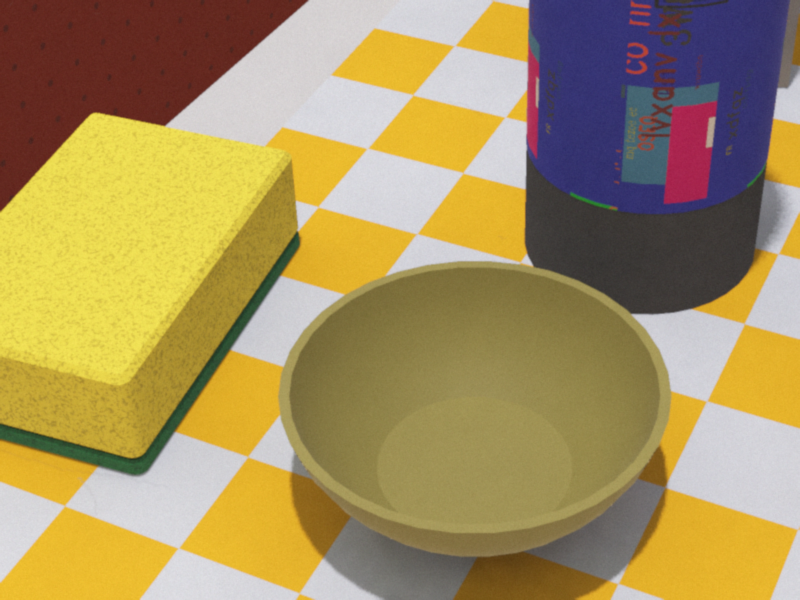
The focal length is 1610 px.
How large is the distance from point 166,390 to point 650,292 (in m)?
0.153

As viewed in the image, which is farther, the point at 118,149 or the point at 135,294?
the point at 118,149

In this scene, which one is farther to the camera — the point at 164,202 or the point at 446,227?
the point at 446,227

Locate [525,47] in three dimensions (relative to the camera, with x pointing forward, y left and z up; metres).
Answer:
(0.628, -0.049, 0.099)

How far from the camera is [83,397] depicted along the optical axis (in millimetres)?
445

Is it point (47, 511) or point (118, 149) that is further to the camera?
point (118, 149)

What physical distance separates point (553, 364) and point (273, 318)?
95 millimetres

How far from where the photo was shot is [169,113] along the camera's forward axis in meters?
1.143

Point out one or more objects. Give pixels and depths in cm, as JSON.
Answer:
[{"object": "bowl", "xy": [474, 405], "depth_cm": 47.2}]

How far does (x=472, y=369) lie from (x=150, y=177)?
120 mm

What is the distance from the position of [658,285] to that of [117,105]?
659mm

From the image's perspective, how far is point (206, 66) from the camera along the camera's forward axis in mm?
1167

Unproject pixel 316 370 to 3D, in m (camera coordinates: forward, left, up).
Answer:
(0.453, 0.024, -0.020)

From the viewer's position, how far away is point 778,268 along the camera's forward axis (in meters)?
0.521

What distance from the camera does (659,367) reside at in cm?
43.6

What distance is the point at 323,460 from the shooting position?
43.6cm

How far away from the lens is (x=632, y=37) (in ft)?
1.451

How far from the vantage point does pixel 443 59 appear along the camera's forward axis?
0.623m
